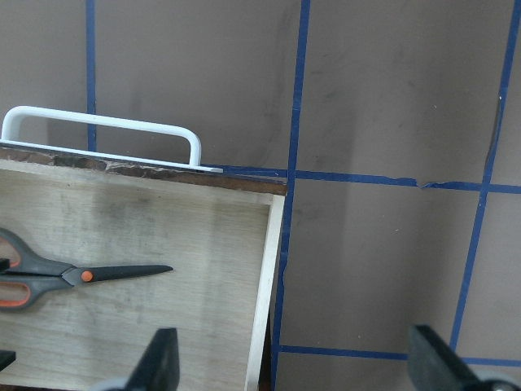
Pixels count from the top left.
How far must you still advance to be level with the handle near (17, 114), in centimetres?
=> Estimated 15.5 centimetres.
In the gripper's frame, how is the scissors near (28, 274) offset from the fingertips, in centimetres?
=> The gripper should go 22.8 centimetres to the left, 3.2 centimetres down and 18.4 centimetres forward.
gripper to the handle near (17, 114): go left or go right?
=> Left for the handle near (17, 114).
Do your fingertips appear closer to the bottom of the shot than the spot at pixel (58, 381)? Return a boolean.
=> False.
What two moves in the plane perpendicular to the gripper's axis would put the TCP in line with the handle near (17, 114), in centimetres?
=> To center the handle near (17, 114) on the tool axis, the gripper moves 21.1 centimetres to the left and 11.1 centimetres up.
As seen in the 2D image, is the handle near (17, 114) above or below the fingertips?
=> The handle near (17, 114) appears above the fingertips in the 2D image.
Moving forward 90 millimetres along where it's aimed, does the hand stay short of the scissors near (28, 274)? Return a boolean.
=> True
